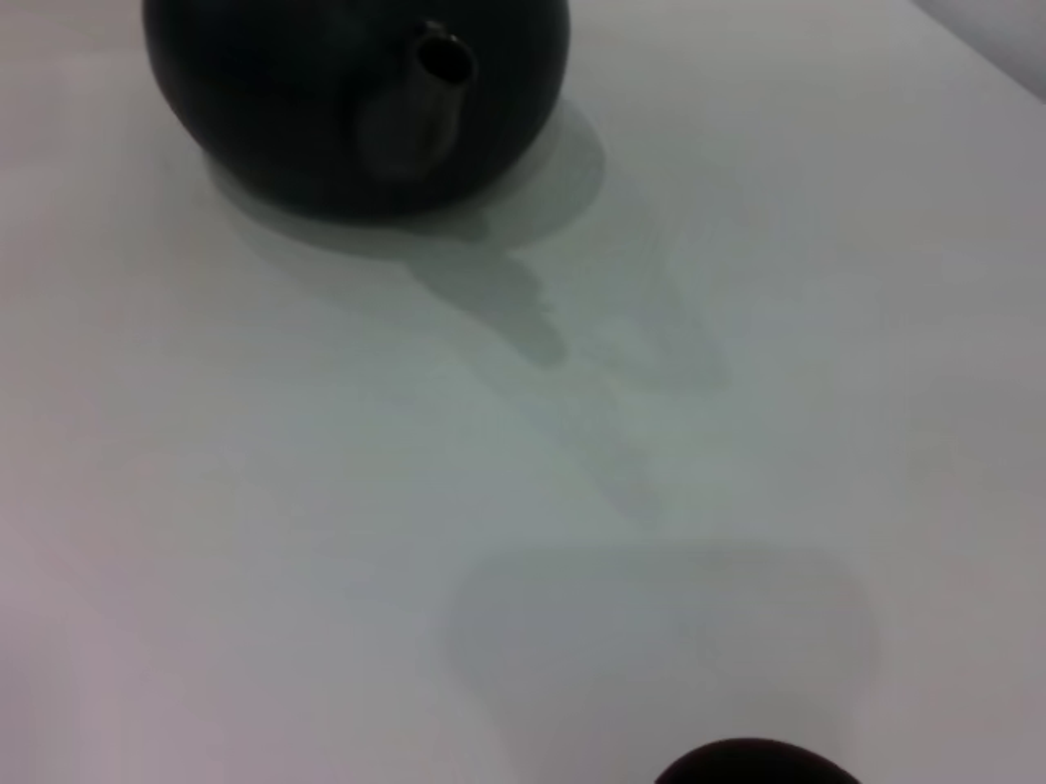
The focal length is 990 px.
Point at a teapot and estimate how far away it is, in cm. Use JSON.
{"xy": [353, 97], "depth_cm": 26.4}
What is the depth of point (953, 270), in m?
0.335
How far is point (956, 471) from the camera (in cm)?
27.2
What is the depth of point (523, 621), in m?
0.226
